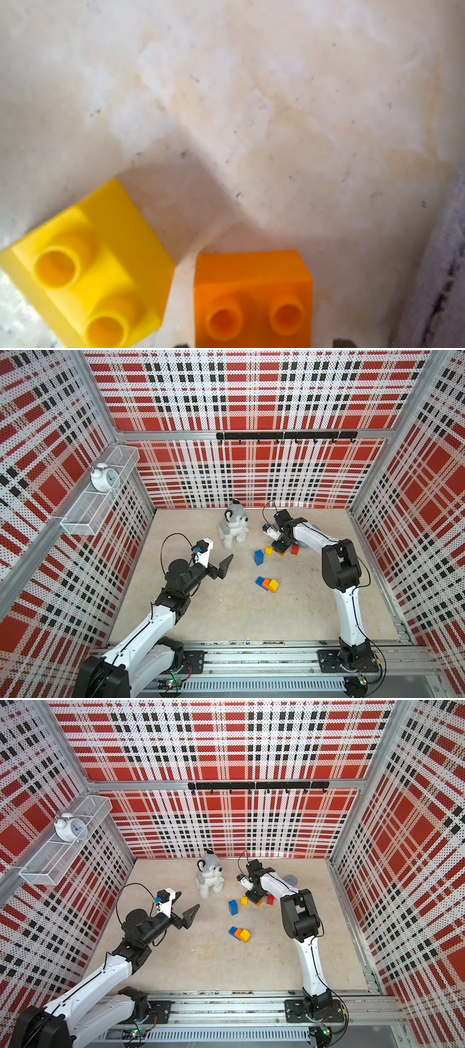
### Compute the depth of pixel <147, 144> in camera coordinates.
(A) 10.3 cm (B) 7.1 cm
(A) 10.3 cm

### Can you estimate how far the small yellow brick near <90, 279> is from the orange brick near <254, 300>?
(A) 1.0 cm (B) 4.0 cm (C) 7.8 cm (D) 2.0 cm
(B) 4.0 cm

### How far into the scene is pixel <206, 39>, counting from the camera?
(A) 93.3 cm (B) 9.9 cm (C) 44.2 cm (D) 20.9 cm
(B) 9.9 cm

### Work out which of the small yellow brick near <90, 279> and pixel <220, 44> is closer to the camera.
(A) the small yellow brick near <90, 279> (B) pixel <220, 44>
(A) the small yellow brick near <90, 279>

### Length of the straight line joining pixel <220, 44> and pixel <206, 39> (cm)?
0.4 cm

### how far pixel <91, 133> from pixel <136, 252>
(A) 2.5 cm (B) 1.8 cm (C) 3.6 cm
(C) 3.6 cm

